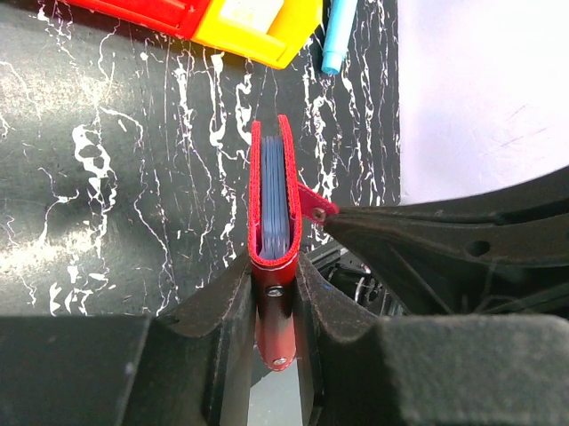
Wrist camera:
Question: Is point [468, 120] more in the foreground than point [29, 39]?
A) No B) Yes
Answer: A

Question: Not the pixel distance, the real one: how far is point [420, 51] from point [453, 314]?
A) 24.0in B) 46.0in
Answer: A

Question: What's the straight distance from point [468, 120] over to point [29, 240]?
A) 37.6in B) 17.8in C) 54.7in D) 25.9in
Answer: D

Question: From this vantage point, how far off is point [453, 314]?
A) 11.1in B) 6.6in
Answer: B

